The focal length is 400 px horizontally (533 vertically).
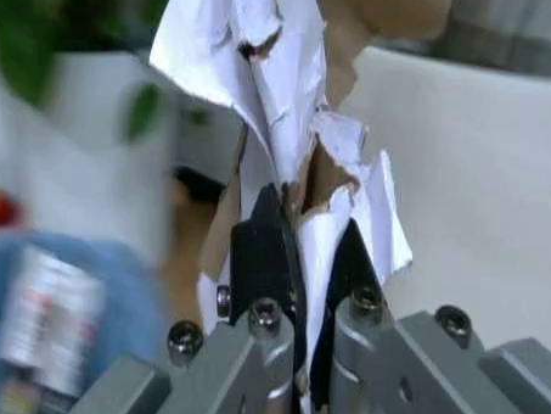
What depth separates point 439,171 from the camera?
1.184 ft

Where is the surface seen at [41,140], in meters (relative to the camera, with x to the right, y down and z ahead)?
(-0.475, -0.101, 0.761)

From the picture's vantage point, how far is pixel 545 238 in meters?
0.364

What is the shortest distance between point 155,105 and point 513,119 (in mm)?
514

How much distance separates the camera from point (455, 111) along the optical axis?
0.343 meters

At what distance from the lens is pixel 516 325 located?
396 mm

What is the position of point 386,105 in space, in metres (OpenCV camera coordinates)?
(0.101, -0.070, 0.371)

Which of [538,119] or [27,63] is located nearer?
[538,119]

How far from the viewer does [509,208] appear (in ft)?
1.167

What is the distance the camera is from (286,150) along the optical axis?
128 mm

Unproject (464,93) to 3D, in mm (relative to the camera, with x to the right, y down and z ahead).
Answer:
(155, -71, 337)

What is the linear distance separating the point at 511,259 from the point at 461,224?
51 mm

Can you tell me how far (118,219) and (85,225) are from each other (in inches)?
2.74

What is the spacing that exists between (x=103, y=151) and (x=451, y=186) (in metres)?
0.668

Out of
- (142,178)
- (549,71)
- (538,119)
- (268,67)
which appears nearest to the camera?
(268,67)

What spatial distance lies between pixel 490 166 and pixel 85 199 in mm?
746

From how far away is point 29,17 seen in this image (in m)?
0.583

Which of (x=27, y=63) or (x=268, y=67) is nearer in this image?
(x=268, y=67)

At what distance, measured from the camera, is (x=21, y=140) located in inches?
31.03

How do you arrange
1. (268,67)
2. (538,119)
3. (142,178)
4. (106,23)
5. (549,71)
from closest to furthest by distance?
(268,67), (538,119), (549,71), (106,23), (142,178)

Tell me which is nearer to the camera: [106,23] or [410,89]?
[410,89]

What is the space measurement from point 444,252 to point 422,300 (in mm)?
44

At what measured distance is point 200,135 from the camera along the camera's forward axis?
4.000ft
